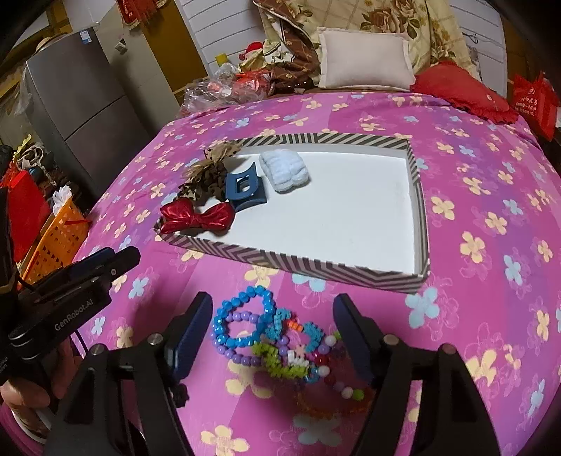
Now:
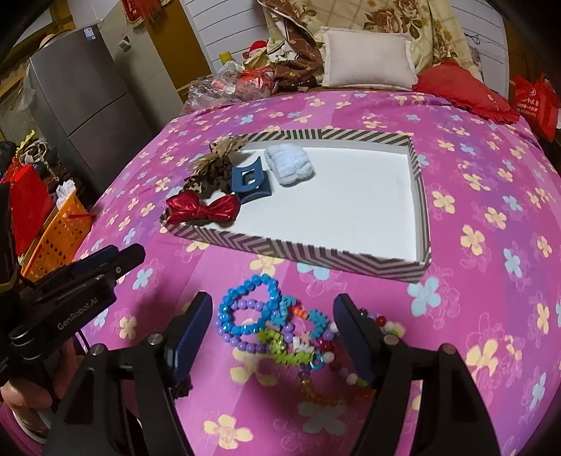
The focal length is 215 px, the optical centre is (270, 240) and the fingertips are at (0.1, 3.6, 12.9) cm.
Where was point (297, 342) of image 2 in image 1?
[292, 356]
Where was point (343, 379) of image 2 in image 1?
[338, 393]
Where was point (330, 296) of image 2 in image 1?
[326, 307]
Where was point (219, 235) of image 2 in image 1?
[213, 246]
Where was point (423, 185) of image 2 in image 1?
[421, 190]
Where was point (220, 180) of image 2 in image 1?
[214, 187]
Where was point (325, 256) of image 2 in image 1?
[320, 269]
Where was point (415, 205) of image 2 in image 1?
[414, 212]
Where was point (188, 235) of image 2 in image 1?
[182, 245]
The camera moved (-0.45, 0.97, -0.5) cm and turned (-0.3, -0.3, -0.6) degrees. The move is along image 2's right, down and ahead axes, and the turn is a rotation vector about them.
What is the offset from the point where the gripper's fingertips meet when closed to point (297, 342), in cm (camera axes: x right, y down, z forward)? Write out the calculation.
Match in image 1: (292, 356)
Lens distortion: too large to triangulate
Estimated depth: about 16.0 cm
Right of the camera: about 2.2 cm
Down from the camera: about 8.3 cm
Offset = (right, down, depth) - fingertips = (2.2, 8.3, 16.0) - (0.1, 3.6, 12.9) = (2.1, 4.7, 3.1) cm
Between the fingers? no
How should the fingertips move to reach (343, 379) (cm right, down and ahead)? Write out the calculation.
Match in image 1: (338, 393)
Lens distortion: too large to triangulate
Estimated depth: about 13.9 cm
Right of the camera: about 5.8 cm
Down from the camera: about 11.2 cm
Offset = (right, down, depth) - fingertips = (5.8, 11.2, 13.9) - (0.1, 3.6, 12.9) = (5.7, 7.6, 1.0) cm
Between the fingers? no
